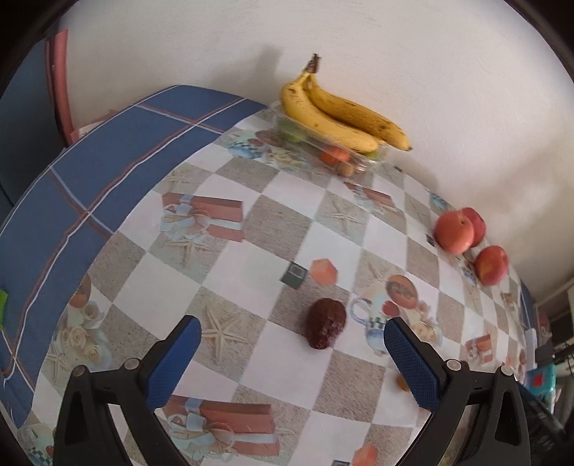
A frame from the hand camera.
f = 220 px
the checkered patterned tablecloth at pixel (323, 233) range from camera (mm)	248
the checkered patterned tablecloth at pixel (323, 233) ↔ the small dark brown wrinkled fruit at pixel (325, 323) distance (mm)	110
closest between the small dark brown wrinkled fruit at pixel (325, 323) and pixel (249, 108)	small dark brown wrinkled fruit at pixel (325, 323)
